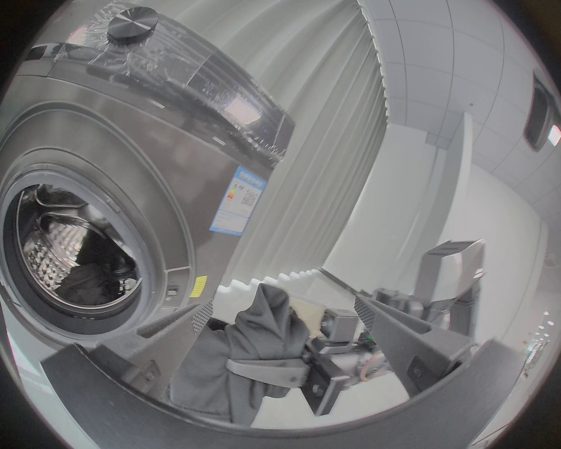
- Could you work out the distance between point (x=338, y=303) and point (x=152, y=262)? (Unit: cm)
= 184.0
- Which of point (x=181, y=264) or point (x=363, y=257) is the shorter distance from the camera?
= point (x=181, y=264)
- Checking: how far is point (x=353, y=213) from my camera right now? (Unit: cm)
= 223.3
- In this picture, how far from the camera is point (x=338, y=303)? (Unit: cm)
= 156.9
